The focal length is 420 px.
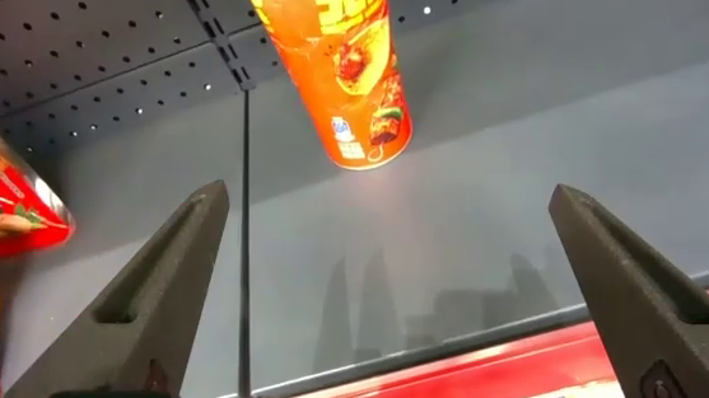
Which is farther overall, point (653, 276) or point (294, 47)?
point (294, 47)

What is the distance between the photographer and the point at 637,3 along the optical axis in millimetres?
323

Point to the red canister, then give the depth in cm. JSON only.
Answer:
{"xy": [349, 69], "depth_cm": 24.0}

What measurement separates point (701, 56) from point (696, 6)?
59 mm

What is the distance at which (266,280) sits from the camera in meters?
0.257

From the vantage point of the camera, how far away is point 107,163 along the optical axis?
1.294ft

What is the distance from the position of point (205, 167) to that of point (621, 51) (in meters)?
0.325

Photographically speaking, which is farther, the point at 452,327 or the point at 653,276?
the point at 452,327

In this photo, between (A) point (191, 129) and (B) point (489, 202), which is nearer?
(B) point (489, 202)

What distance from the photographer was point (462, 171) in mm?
267

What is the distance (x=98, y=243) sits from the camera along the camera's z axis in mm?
328

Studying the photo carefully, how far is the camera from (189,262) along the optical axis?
9.6 cm

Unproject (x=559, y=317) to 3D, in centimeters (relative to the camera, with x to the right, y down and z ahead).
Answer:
(9.9, 5.7, 19.6)

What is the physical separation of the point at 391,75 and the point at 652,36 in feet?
0.644

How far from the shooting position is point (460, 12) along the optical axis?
0.379m

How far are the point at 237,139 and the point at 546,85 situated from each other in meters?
0.244

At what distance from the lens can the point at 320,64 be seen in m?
0.240

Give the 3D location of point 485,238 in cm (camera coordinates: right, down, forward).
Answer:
(7.4, 2.3, 23.3)
